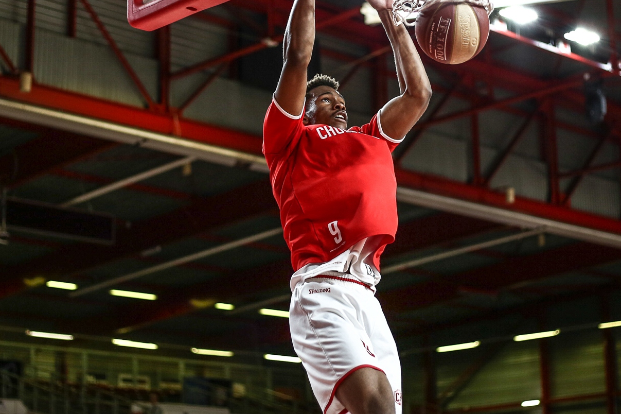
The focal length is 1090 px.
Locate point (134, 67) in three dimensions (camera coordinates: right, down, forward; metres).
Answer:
(-2.73, -2.16, 16.71)

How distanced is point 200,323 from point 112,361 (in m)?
2.91

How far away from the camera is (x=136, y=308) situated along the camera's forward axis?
101ft

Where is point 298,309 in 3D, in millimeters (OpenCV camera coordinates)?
(-53, 439, 4674)

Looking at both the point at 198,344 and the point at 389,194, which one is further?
the point at 198,344

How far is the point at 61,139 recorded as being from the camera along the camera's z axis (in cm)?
1867

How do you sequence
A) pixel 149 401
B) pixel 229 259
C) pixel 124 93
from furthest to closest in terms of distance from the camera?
pixel 149 401 → pixel 229 259 → pixel 124 93

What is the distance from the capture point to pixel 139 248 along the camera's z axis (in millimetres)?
23409

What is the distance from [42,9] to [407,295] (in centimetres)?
1715

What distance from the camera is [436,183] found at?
65.3 ft

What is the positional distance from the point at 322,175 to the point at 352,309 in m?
0.62

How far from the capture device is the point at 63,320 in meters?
31.8

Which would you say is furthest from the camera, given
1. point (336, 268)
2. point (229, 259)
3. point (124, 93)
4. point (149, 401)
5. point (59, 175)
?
point (149, 401)

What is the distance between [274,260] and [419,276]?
4609 millimetres

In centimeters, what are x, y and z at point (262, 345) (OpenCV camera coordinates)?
(-149, 432, 3409)

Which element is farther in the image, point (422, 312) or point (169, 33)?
point (422, 312)

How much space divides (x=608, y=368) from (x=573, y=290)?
8.33 ft

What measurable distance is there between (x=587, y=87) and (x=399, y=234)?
728cm

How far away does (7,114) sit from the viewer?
15.2m

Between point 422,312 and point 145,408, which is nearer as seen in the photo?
point 145,408

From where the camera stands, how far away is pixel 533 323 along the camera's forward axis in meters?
32.9

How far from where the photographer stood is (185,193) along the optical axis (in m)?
22.6

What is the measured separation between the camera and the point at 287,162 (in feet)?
16.2
